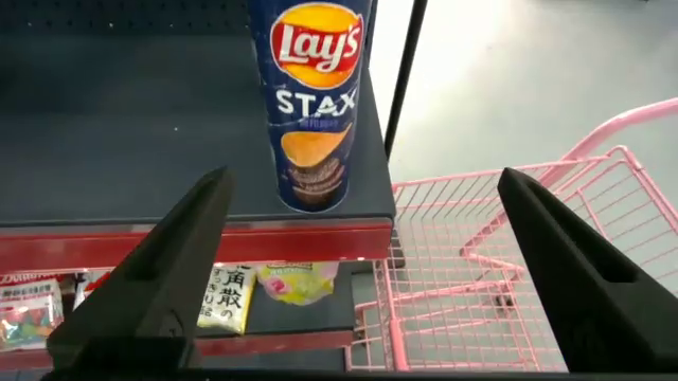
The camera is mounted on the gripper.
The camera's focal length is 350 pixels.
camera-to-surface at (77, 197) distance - 12.1 inches
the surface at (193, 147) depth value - 13.7 inches
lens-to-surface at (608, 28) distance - 96.3 inches
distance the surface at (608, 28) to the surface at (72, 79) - 125.3 inches
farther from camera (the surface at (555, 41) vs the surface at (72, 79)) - the surface at (555, 41)
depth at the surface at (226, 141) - 13.9 inches
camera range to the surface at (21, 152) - 13.2 inches
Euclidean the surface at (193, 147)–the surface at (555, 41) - 107.6 inches
